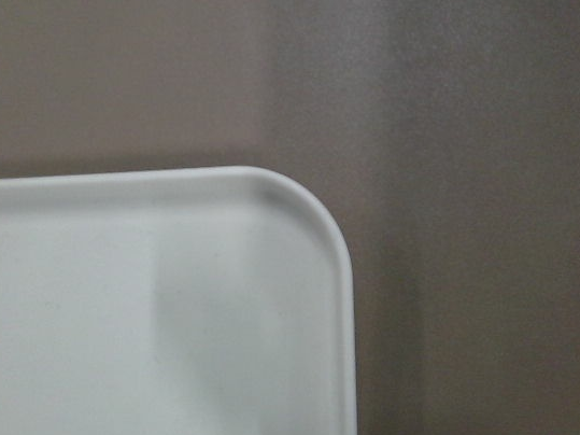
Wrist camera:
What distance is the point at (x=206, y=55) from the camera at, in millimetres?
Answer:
approx. 170 mm
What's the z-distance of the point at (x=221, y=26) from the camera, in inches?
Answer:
approx. 6.6 in
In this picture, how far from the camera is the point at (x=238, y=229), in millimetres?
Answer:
approx. 164 mm
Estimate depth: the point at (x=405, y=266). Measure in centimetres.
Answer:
approx. 15.5 cm
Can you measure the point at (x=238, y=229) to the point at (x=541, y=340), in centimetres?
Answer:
approx. 9.9 cm
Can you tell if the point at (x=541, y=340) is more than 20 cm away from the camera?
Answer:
no
